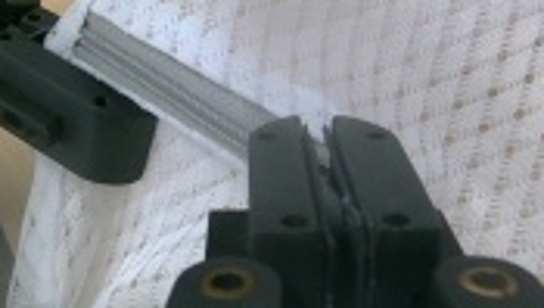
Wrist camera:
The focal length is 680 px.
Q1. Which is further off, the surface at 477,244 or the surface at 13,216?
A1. The surface at 13,216

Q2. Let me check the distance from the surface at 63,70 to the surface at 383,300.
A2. Roughly 3.0 inches

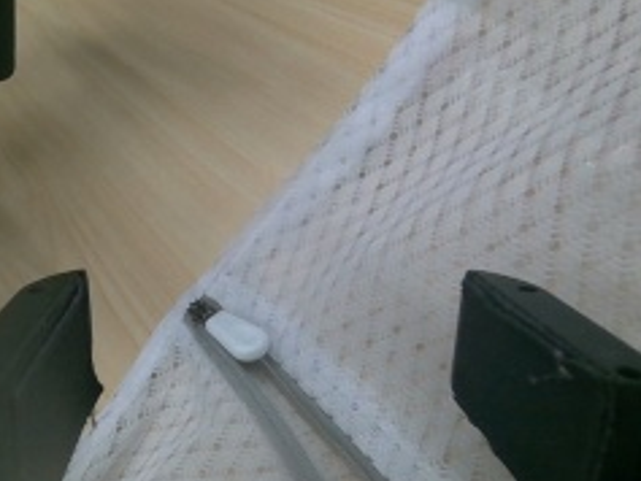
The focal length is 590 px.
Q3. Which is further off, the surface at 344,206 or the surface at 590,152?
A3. The surface at 344,206

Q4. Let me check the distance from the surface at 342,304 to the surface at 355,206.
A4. Roughly 1.1 inches

